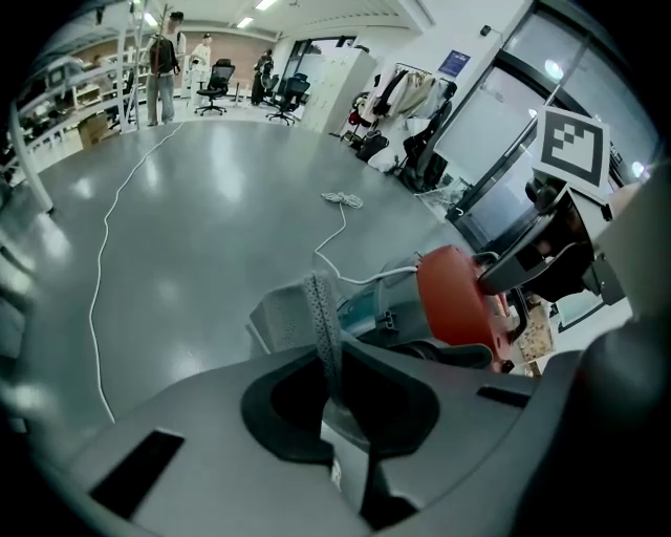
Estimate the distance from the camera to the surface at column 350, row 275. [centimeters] Close to 65.9 centimeters.
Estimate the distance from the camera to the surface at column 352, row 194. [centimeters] Close to 103.5 centimeters.
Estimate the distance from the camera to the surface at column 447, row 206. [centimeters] Close to 192.7 centimeters.
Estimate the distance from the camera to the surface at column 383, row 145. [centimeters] Close to 171.3 centimeters.
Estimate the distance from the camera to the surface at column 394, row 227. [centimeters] Close to 108.3 centimeters.
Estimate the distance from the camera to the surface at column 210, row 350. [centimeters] Close to 32.1 centimeters.
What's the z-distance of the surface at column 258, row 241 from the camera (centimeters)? 56.1 centimeters from the camera.
